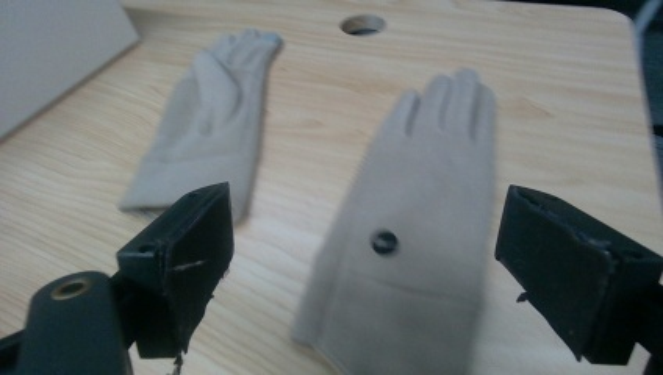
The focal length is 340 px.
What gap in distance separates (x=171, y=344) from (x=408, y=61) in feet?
1.017

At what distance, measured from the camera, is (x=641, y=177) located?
213 millimetres

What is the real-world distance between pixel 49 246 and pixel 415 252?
23.6cm

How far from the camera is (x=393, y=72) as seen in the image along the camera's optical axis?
0.310 meters

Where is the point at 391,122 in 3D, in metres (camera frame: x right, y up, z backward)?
(0.044, 0.046, -0.245)

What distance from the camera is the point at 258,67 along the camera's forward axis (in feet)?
1.100

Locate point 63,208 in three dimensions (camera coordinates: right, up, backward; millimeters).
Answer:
(-194, -16, -244)

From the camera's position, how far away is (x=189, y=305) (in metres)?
0.072

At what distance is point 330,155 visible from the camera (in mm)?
252

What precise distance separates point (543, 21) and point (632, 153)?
0.186 meters

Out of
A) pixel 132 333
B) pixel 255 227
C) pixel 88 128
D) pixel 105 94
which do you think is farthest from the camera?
pixel 105 94

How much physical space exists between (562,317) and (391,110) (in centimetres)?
20.4

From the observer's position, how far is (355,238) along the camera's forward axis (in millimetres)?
190

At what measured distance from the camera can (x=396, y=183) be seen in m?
0.209

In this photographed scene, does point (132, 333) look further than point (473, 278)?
No

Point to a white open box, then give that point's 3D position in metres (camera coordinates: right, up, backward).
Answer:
(53, 53), at (-0.261, 0.126, -0.318)

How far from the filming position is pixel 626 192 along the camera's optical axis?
20.6 centimetres

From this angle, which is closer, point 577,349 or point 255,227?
point 577,349
